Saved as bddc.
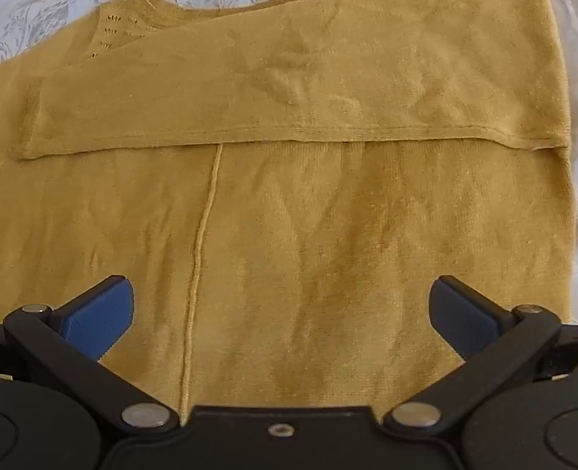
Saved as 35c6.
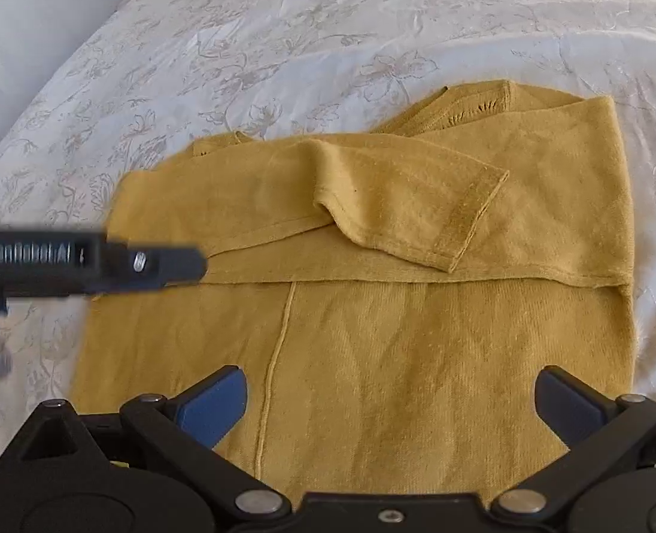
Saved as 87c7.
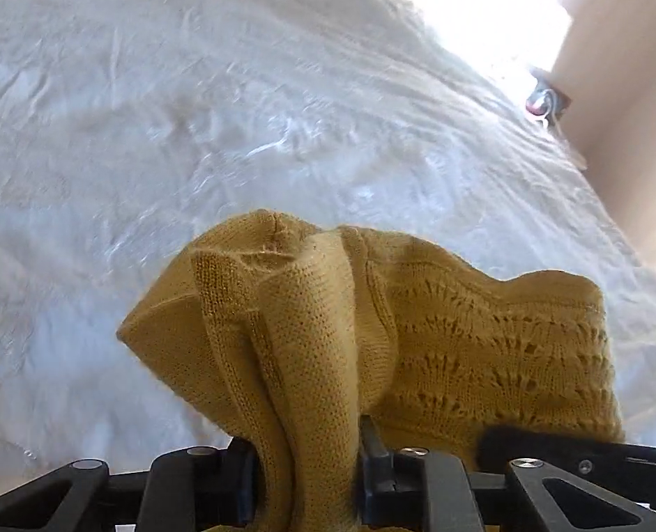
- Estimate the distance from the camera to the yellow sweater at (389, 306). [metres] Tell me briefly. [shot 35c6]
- About 0.253 m from the camera.
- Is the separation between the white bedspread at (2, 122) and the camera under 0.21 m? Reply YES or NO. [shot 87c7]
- NO
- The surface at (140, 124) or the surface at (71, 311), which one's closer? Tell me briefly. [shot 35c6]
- The surface at (71, 311) sits closer.
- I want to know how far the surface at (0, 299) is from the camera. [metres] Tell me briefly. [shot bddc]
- It's roughly 0.275 m from the lens.
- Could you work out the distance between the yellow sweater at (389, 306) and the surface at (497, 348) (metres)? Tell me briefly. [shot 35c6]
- They're about 0.069 m apart.
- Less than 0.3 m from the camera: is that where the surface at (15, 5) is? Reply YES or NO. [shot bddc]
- NO
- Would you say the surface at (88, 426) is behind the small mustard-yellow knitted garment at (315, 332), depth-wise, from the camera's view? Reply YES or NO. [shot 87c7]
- YES
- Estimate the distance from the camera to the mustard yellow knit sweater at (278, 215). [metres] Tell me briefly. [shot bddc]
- Close to 0.242 m.
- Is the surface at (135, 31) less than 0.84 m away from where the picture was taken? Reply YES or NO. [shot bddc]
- YES
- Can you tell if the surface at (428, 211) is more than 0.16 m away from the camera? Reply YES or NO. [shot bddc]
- YES
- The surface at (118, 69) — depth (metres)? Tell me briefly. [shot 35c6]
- 0.711 m.
